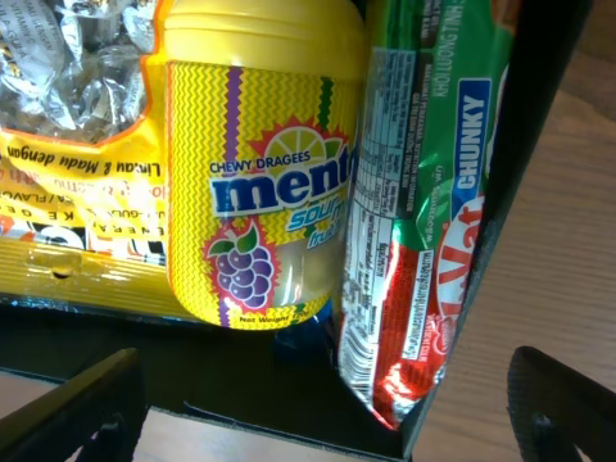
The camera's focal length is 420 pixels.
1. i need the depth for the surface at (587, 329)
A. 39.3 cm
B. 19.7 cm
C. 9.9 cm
B
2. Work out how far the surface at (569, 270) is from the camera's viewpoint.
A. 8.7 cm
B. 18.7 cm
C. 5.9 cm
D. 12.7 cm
B
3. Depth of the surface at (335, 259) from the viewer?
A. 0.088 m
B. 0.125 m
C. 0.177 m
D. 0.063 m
B
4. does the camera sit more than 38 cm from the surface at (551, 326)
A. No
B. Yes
A
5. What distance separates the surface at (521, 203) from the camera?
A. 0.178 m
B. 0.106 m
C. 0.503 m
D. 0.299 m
A
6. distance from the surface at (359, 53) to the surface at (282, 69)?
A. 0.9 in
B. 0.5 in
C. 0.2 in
A
